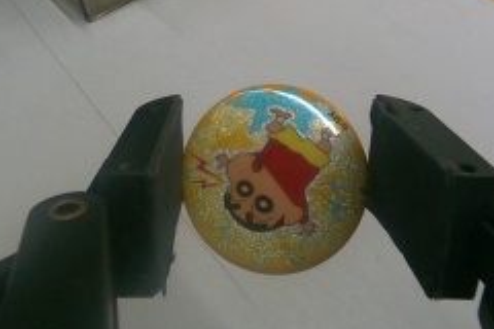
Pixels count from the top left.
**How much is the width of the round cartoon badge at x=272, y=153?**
Something like 3.5 centimeters.

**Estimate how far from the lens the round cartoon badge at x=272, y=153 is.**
Close to 8.5 centimeters.

